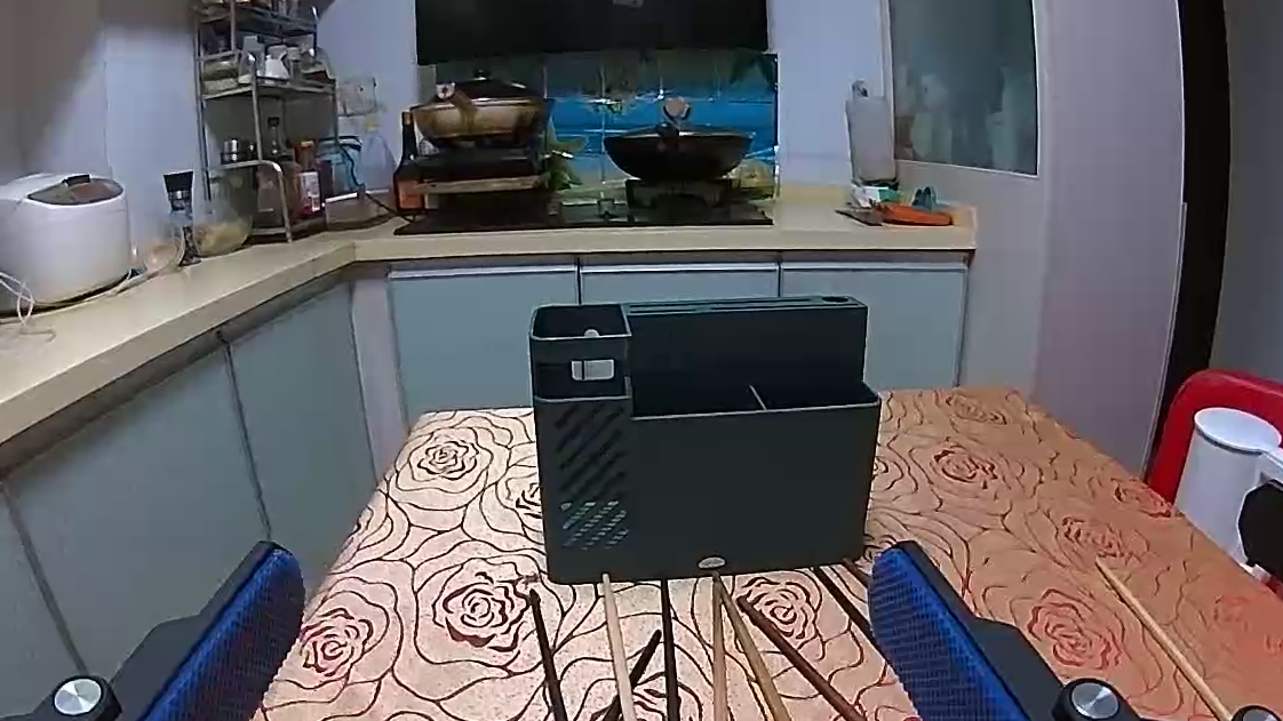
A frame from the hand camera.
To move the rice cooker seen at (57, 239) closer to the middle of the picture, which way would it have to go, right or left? right
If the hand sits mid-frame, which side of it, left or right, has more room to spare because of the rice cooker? right
